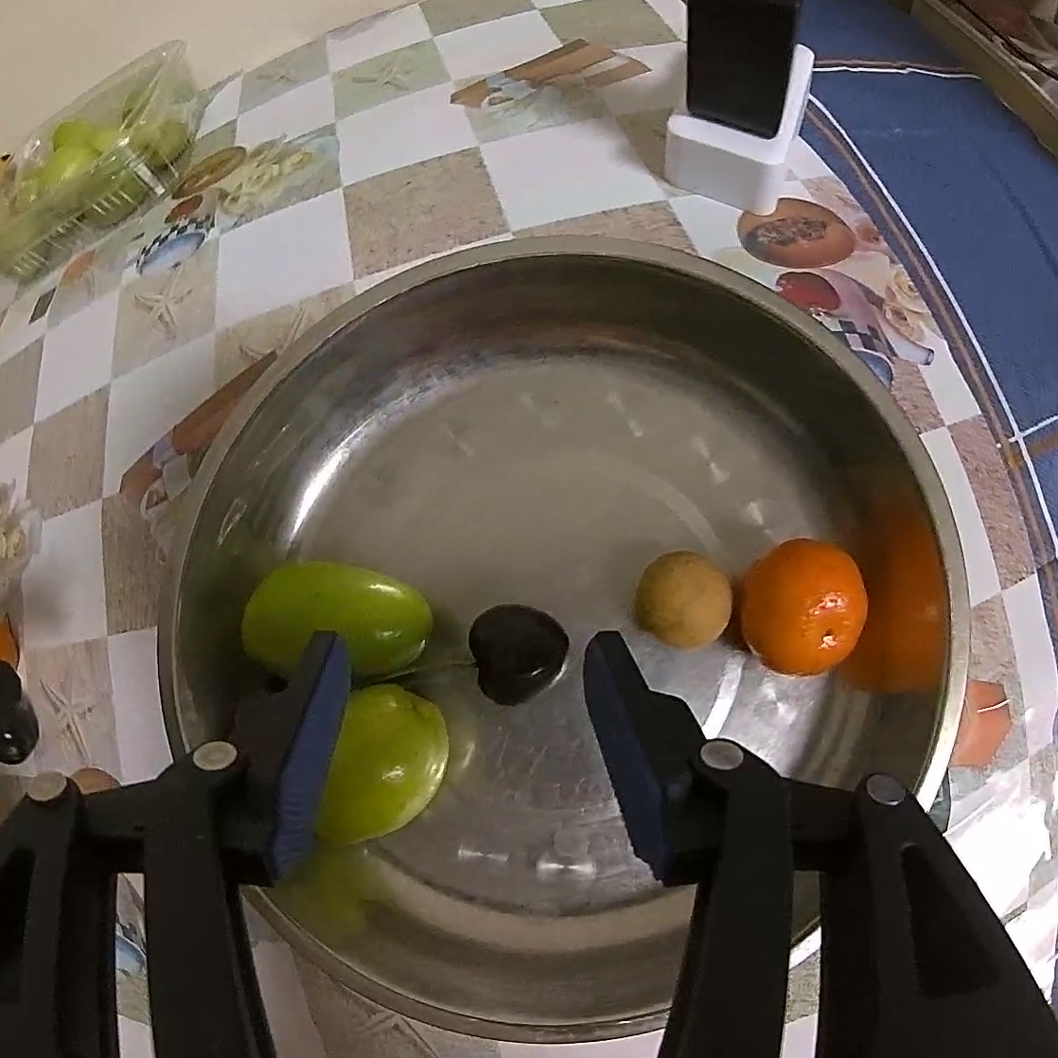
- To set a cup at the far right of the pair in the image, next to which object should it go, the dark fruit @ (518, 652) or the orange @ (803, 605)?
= the orange
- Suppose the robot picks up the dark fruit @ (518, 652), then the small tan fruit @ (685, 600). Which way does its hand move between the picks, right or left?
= right
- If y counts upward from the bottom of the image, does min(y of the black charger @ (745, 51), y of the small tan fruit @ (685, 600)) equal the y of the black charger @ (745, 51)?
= no
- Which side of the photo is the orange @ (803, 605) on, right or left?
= right
